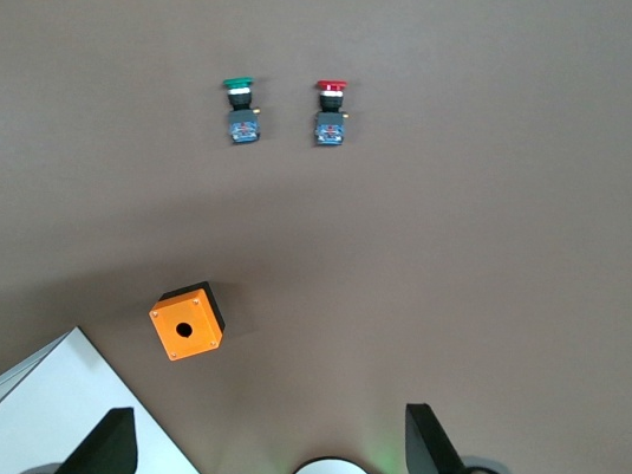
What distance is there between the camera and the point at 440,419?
72.5 centimetres

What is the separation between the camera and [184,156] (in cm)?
60.7

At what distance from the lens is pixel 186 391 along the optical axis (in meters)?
0.701

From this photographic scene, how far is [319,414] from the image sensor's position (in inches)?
28.24

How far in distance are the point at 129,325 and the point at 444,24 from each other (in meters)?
0.597

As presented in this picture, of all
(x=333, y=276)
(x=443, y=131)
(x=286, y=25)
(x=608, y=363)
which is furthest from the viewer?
(x=608, y=363)

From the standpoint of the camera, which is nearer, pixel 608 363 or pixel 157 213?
pixel 157 213

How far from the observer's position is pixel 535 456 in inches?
29.47

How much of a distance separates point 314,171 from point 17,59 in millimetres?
405

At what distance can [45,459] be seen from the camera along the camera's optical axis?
484mm

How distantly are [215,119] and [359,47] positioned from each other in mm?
205

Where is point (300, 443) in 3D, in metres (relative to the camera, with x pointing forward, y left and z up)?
(0.732, 0.025, -0.336)

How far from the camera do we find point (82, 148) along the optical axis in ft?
1.968

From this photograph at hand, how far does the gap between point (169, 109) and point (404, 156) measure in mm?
314

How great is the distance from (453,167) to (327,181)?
169 mm

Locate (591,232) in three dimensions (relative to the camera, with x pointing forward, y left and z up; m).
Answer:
(0.649, -0.386, 0.006)

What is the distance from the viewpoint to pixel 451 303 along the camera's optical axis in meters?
0.672

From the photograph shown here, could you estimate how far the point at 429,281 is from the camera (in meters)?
0.662

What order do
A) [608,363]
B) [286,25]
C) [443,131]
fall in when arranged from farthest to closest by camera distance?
[608,363] > [443,131] > [286,25]

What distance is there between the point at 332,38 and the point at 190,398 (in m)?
0.562

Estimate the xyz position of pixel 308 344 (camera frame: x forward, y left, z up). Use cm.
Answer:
(68.4, 1.1, -16.2)

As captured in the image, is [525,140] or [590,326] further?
[590,326]
